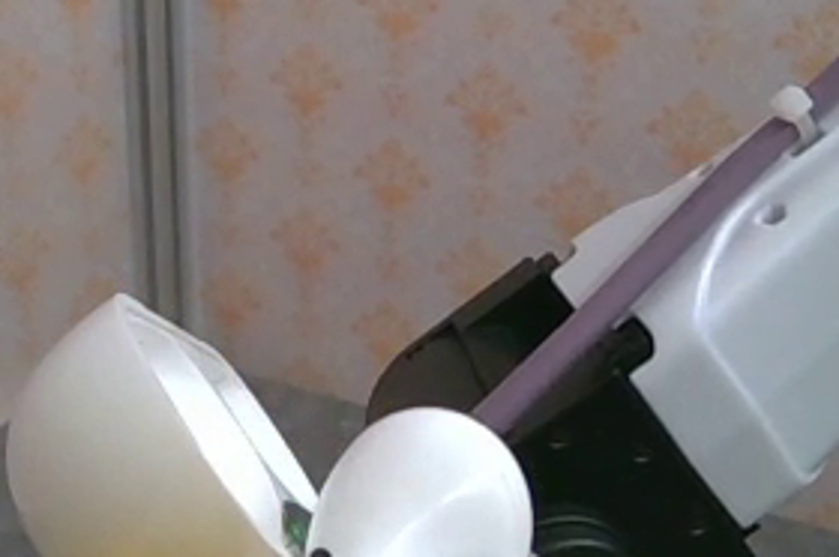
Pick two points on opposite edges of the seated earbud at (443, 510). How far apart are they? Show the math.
True span ≈ 1.4 cm
Endpoints: (316, 510), (531, 510)
Span in the image = 531 − 316 = 215 px
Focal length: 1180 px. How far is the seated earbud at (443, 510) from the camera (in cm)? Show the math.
Distance from the camera = focal length × true span / span in the image = 1180 × 1.4 / 215 = 7.7 cm
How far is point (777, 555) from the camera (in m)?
0.694
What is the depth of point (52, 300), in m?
0.870
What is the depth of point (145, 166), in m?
0.911
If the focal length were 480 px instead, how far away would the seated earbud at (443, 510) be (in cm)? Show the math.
Distance from the camera = focal length × true span / span in the image = 480 × 1.4 / 215 = 3.1 cm
